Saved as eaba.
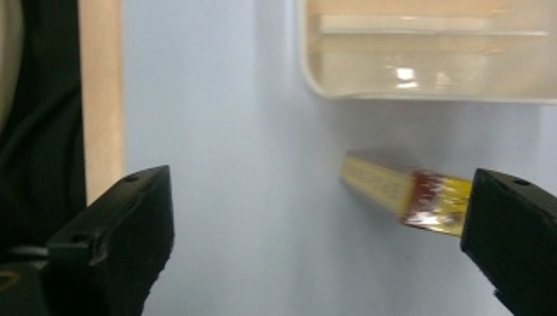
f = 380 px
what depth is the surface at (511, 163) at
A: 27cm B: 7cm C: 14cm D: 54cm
A: 27cm
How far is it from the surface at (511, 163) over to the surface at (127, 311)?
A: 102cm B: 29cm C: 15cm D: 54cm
B: 29cm
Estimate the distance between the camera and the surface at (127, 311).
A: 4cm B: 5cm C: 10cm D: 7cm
D: 7cm
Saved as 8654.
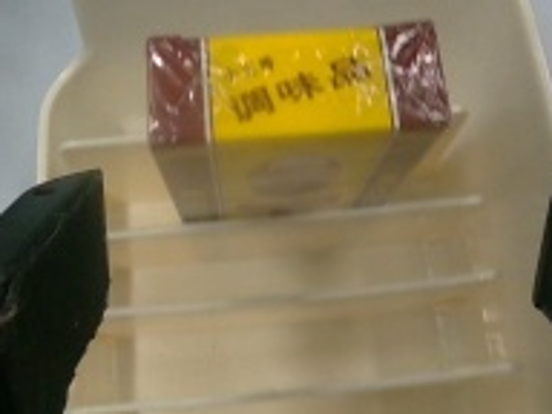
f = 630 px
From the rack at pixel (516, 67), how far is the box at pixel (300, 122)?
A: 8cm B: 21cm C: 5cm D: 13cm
A: 8cm
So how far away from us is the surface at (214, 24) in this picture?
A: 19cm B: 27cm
A: 19cm
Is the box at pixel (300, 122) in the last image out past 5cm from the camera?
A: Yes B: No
A: Yes
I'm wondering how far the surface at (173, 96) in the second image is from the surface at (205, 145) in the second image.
1cm
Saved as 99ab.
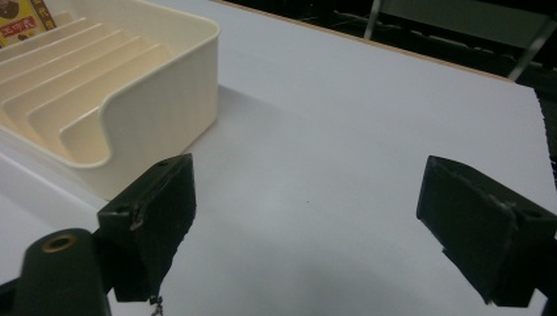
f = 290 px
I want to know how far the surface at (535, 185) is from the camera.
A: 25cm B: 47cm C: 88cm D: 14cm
A: 25cm
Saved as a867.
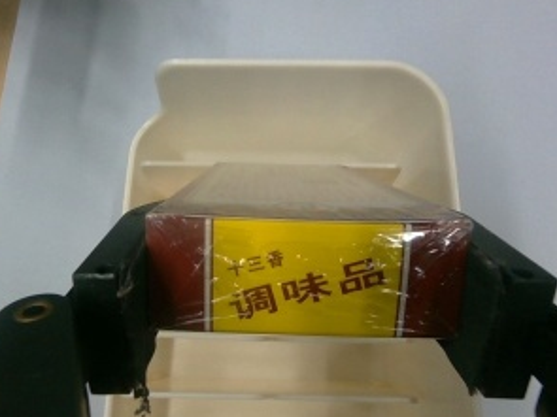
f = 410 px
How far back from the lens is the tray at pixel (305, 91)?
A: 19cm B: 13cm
A: 19cm
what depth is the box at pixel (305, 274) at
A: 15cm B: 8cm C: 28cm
B: 8cm
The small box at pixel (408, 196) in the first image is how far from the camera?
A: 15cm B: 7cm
A: 15cm
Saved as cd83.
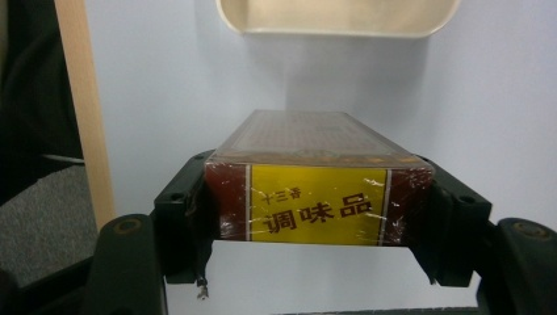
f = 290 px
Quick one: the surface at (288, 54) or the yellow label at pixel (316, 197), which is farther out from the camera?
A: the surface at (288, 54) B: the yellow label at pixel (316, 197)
A: the surface at (288, 54)
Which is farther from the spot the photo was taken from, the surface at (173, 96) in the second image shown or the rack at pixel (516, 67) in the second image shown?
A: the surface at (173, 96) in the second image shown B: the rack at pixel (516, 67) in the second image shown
B: the rack at pixel (516, 67) in the second image shown
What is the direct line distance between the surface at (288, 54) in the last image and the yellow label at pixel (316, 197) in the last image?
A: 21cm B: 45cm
A: 21cm
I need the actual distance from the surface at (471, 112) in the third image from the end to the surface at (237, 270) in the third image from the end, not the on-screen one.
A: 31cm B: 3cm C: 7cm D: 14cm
A: 31cm
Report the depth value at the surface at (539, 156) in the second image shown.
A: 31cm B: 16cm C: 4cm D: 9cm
B: 16cm
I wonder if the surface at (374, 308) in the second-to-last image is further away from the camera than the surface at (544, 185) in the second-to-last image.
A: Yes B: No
B: No
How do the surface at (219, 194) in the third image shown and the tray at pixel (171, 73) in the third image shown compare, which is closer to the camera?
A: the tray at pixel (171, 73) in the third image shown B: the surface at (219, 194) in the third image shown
A: the tray at pixel (171, 73) in the third image shown
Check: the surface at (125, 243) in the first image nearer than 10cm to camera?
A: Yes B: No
A: Yes
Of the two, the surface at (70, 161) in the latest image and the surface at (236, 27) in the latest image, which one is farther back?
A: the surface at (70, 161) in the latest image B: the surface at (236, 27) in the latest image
A: the surface at (70, 161) in the latest image
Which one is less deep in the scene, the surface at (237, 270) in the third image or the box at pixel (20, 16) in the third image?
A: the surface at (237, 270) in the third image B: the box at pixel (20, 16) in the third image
A: the surface at (237, 270) in the third image
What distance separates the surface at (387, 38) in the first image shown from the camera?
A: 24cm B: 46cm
A: 24cm
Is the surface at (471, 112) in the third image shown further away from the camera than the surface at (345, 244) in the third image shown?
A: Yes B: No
A: Yes
